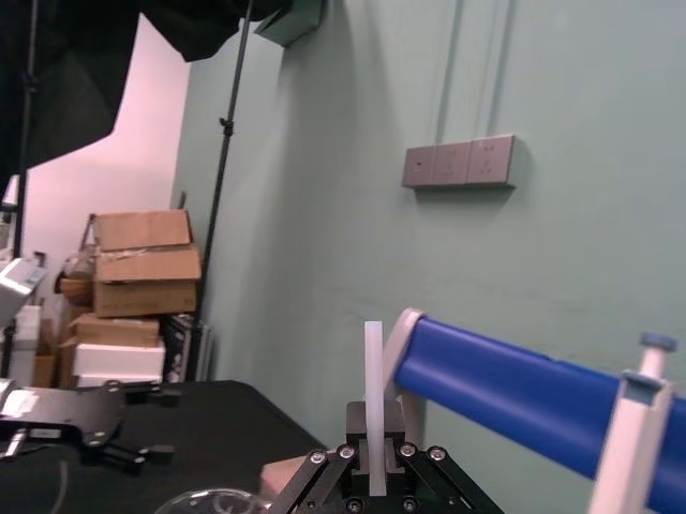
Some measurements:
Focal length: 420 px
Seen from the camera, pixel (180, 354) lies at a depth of 169 cm.
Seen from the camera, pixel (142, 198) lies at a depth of 251 cm.
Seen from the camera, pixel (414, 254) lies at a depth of 95 cm.
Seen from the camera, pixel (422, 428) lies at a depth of 44 cm.
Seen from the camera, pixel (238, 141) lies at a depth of 181 cm.
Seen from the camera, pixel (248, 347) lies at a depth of 154 cm.
